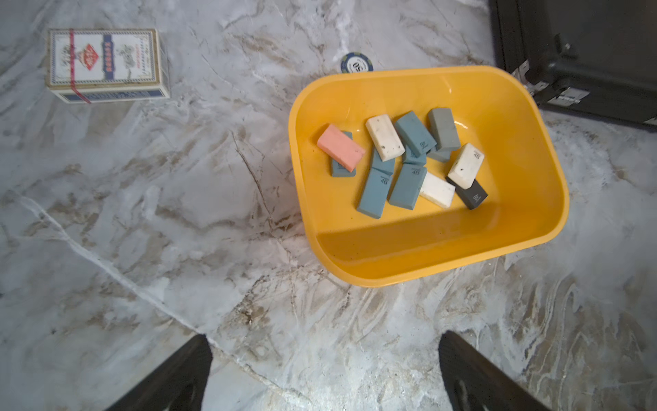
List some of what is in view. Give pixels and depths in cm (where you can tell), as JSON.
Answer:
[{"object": "chip", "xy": [356, 64], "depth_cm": 27.6}, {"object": "yellow storage box", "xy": [426, 263]}, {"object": "card pack", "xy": [105, 64], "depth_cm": 21.0}]

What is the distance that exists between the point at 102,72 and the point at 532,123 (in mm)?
405

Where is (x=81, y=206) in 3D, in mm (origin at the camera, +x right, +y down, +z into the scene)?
(-211, -7, 200)

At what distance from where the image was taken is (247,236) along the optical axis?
0.717ft

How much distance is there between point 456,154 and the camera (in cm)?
27.0

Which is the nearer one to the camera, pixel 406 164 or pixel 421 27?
pixel 406 164

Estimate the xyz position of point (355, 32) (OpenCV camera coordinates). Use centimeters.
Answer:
(3.9, -21.4, 29.0)

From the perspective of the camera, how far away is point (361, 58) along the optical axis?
280 mm

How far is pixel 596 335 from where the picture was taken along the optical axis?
0.262 m

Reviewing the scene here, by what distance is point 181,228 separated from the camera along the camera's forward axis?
210 mm

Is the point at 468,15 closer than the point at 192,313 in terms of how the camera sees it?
No

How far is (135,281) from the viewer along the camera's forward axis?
19.6 cm

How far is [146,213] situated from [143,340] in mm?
100

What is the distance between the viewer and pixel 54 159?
0.669 feet

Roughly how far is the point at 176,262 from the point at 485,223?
1.042 feet

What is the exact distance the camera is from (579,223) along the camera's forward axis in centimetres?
29.0

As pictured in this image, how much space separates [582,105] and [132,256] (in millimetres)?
534

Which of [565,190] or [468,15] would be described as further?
[468,15]
